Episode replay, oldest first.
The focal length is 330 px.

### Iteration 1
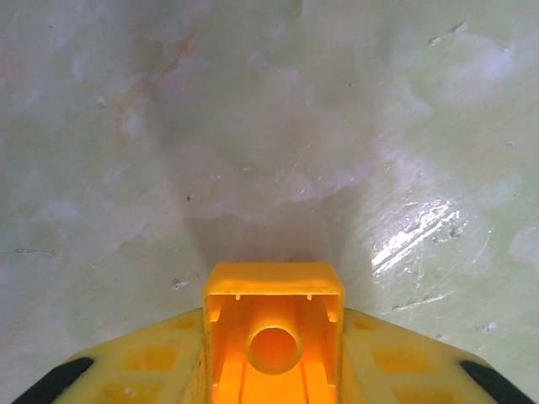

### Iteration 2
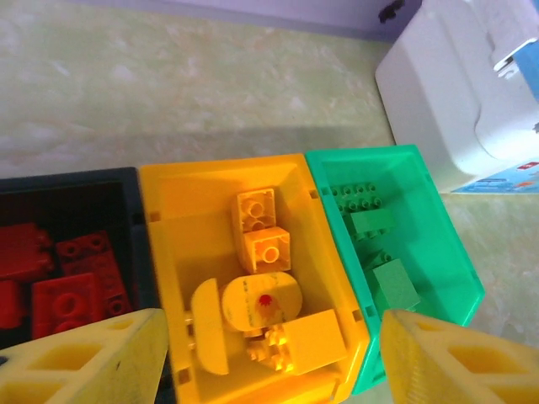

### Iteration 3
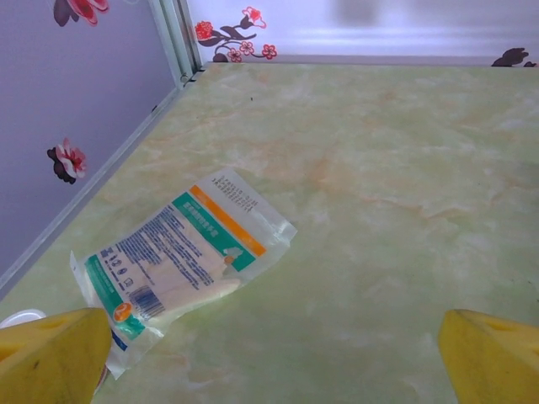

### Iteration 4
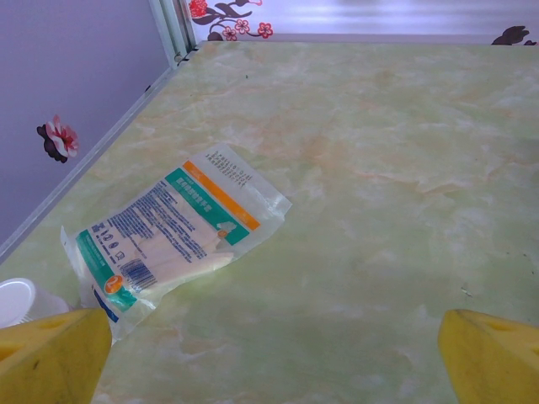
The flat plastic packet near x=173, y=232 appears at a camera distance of 20.0 centimetres.
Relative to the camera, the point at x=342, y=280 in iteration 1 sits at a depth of 9.7 centimetres.
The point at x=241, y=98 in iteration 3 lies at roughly 35.4 centimetres from the camera.
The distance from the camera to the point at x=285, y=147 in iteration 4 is 25.8 centimetres.
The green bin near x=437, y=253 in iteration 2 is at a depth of 28.9 centimetres.
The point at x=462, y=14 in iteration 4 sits 35.9 centimetres from the camera.
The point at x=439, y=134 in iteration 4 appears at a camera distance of 25.1 centimetres.
